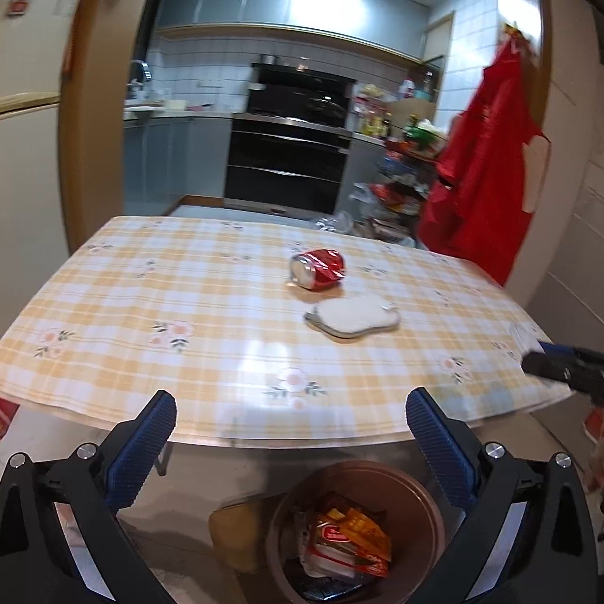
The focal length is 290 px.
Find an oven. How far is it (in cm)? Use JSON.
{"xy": [286, 163], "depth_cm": 197.5}
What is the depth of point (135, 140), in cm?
110.9
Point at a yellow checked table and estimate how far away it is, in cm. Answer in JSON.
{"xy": [150, 297], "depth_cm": 42.6}
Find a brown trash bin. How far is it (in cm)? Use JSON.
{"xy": [423, 501], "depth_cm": 33.2}
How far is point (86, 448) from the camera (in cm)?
6.1
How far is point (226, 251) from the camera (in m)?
0.587
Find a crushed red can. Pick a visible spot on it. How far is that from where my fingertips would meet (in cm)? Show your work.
Where the fingertips would meet: pixel (288, 383), depth ≈ 13.1 cm
Crushed red can: pixel (319, 275), depth ≈ 48.7 cm
Forward = object depth − fingertip depth = 48.7 − 13.1 = 35.6 cm
Right of the fingertips ≈ 5.3 cm
Down from the fingertips ≈ -9.2 cm
Straight-line distance = √(forward² + right² + down²) = √(35.6² + 5.3² + (-9.2)²) = 37.1 cm
